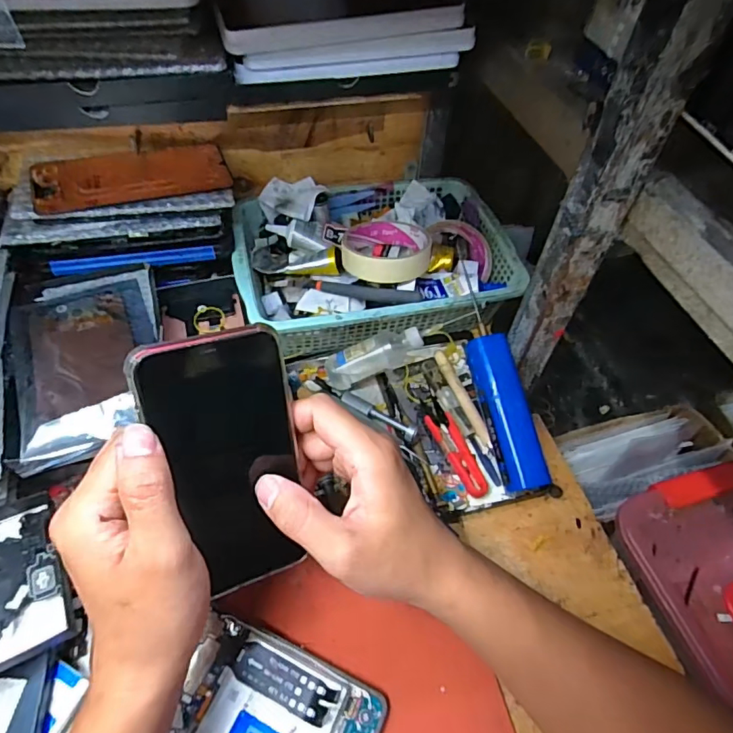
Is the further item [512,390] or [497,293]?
[497,293]

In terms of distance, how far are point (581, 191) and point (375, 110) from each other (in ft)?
0.850

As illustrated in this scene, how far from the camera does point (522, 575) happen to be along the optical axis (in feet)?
1.267

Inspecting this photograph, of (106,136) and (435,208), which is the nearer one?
(106,136)

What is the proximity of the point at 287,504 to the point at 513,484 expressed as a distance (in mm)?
210

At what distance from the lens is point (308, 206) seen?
0.515 m

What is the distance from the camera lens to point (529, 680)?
27.4 cm

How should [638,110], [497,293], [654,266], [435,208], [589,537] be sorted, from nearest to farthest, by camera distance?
[638,110], [654,266], [589,537], [497,293], [435,208]

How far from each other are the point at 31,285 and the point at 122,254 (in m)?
0.078

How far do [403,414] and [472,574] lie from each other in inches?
7.59

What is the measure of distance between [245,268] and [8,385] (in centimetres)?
20.9

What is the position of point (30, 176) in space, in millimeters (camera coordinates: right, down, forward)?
(-279, -158, 418)

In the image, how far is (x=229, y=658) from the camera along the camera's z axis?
1.090 ft

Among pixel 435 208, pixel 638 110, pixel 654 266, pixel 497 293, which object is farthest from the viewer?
pixel 435 208

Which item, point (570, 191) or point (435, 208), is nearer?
point (570, 191)

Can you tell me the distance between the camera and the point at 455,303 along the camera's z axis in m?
0.460

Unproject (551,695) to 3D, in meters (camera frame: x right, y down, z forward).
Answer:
(0.100, 0.178, 0.272)

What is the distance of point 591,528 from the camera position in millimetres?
408

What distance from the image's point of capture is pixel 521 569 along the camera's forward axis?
1.270 feet

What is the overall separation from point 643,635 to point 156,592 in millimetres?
333

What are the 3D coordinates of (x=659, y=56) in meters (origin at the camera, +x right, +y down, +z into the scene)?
(0.142, -0.150, 0.243)

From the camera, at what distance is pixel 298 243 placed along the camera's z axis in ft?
1.693

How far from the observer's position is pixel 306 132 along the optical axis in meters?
0.498
